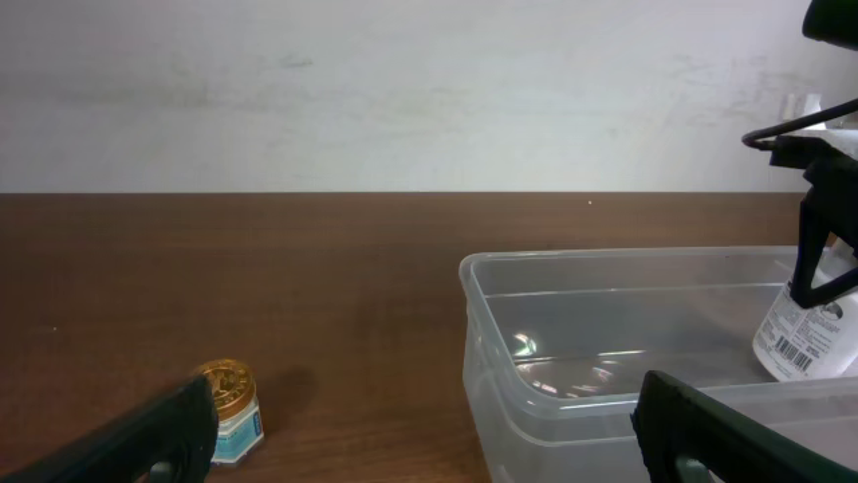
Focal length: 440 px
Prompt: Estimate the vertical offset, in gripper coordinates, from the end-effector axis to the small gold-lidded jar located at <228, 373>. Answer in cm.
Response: down: 10.5

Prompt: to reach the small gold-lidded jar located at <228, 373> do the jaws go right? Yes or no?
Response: no

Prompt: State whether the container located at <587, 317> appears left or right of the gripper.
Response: right

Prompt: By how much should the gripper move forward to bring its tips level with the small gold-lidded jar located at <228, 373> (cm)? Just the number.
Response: 11.9

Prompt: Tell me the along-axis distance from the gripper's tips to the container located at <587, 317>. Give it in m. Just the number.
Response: 0.203

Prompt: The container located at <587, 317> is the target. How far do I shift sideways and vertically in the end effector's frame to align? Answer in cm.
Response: right: 12.1, down: 12.6

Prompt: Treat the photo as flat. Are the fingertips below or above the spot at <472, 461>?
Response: above

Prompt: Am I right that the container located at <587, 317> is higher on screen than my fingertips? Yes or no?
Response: yes

